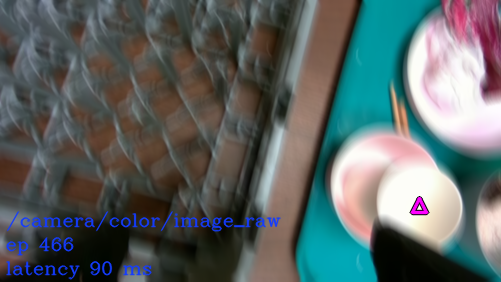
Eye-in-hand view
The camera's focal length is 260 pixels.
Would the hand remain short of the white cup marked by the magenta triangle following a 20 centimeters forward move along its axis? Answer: No.
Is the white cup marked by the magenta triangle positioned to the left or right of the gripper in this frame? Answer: Right, I think.
